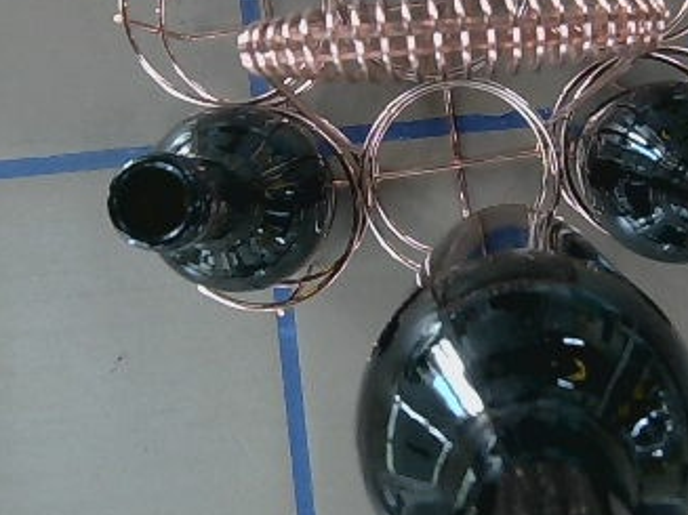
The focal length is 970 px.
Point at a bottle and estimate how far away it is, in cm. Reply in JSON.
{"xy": [230, 198], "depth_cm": 29.6}
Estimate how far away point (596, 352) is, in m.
0.179
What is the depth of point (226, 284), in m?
0.364
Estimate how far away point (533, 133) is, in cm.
52.3
